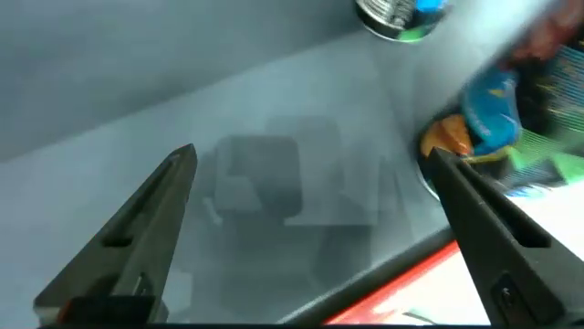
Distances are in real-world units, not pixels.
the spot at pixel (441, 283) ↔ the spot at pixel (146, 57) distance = 8.9 in.
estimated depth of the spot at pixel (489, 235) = 3.4 in.
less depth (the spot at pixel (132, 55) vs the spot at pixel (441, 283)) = The spot at pixel (441, 283).
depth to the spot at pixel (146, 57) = 7.7 in.
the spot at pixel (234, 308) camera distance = 5.5 in.
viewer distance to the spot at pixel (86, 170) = 6.4 in.
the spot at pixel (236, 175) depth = 6.5 in.
